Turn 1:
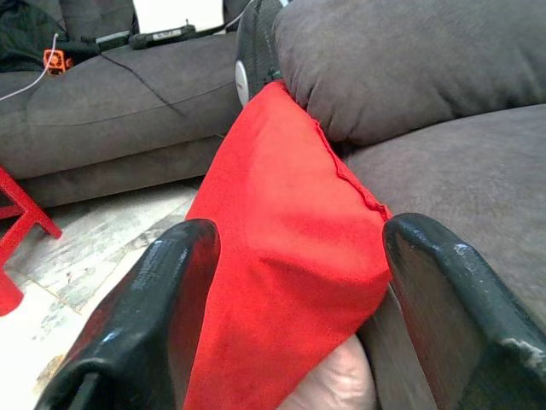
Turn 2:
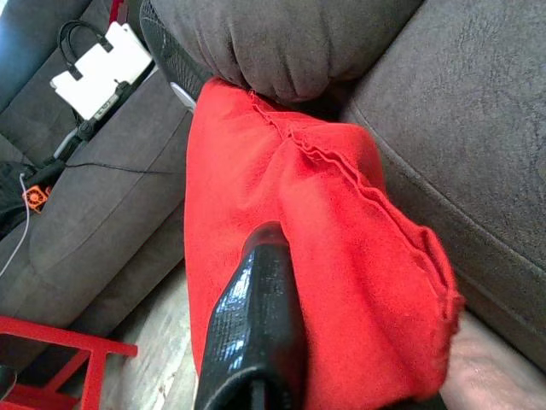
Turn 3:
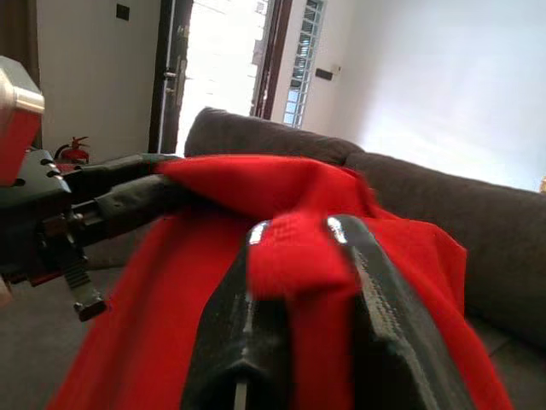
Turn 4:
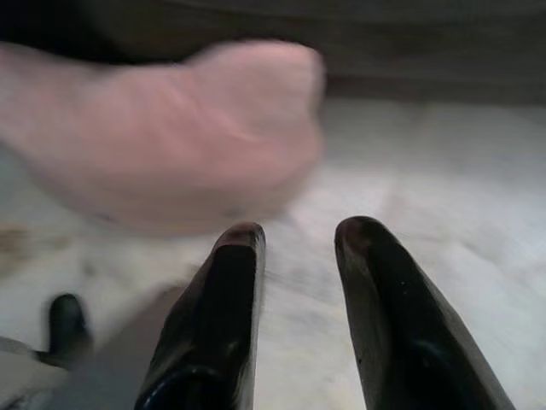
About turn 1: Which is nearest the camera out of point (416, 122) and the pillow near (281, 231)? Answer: pillow near (281, 231)
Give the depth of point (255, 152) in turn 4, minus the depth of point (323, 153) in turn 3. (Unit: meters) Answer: -0.454
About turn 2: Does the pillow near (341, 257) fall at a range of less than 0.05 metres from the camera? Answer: No
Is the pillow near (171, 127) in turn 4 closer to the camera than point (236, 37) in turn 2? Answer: No
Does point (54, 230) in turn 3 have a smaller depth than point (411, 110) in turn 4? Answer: Yes
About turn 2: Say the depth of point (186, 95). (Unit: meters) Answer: 0.552
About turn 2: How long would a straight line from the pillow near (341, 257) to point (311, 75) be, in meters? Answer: 0.170
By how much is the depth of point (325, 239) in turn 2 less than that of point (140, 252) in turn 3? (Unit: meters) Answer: 0.107
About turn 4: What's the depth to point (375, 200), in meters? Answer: 0.695
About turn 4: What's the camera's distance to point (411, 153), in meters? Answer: 0.776
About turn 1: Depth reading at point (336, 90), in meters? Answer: 0.357
